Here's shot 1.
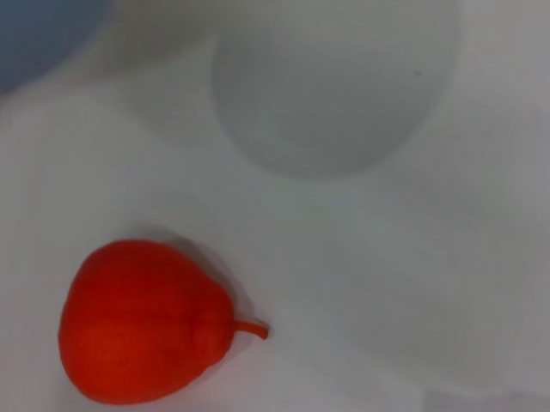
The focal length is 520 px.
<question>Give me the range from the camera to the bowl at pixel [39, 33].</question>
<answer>approximately 38.2 centimetres</answer>
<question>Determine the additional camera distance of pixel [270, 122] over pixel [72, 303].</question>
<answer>approximately 5.9 centimetres</answer>
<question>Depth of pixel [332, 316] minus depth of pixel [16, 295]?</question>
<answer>approximately -6.5 centimetres</answer>
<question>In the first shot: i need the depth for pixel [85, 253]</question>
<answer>approximately 31.1 centimetres</answer>
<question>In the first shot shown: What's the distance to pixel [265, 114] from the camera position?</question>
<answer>approximately 30.0 centimetres</answer>
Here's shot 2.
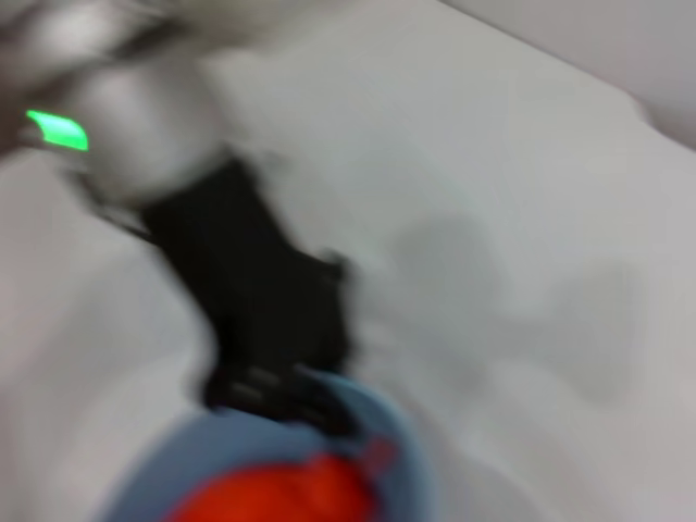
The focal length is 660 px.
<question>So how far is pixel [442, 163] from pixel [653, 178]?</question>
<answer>approximately 14.7 centimetres</answer>
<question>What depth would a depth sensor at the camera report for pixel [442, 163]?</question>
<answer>approximately 50.5 centimetres</answer>
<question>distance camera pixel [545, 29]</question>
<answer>approximately 57.5 centimetres</answer>
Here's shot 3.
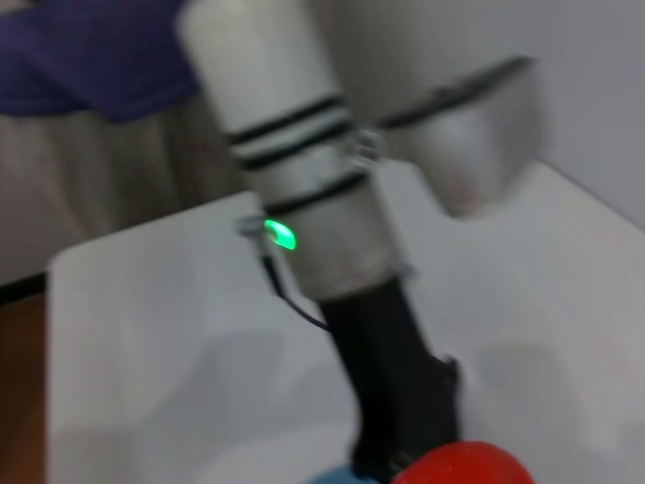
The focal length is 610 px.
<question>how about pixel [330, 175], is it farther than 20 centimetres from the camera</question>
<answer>yes</answer>
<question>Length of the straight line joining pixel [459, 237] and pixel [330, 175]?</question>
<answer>approximately 35.4 centimetres</answer>
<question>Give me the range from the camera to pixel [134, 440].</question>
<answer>approximately 49.1 centimetres</answer>
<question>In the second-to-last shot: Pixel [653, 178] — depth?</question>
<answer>approximately 44.8 centimetres</answer>
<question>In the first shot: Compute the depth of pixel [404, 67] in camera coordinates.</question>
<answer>approximately 28.1 centimetres</answer>
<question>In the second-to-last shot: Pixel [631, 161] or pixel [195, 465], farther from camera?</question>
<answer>pixel [631, 161]</answer>
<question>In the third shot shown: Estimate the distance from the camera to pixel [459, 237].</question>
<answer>approximately 62.5 centimetres</answer>
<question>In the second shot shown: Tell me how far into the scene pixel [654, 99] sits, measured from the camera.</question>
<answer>approximately 50.5 centimetres</answer>
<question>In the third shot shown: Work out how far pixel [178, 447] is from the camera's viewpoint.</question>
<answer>approximately 47.9 centimetres</answer>
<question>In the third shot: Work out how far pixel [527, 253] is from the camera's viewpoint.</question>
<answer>approximately 58.9 centimetres</answer>
